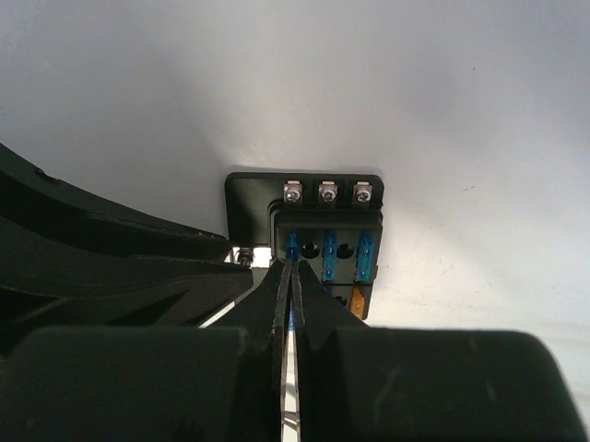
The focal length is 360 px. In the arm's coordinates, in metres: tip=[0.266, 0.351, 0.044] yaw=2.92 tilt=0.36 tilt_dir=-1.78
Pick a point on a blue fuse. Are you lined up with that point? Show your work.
Blue fuse: pixel (365, 250)
Where the gripper would land: (286, 233)
Offset right in the image ≈ 0.034 m
Offset up in the image ≈ 0.005 m, ignoring height (the point only appears below the landing spot because of the viewpoint)
Image right, in the arm's axes = (cos(yaw), sin(yaw)) = (cos(2.92), sin(2.92)) = (-0.976, 0.220)
Image up, in the arm's axes = (-sin(yaw), cos(yaw)) = (-0.220, -0.976)
Move = offset right × image right + offset up × image up = 0.034 × (-0.976, 0.220) + 0.005 × (-0.220, -0.976) = (-0.034, 0.003) m
New position = tip + move = (0.266, 0.351) + (-0.034, 0.003) = (0.232, 0.354) m
Length of the move = √((-0.034)² + 0.003²) = 0.034 m
Lined up (within 0.02 m)? 0.034 ≥ 0.02, so no
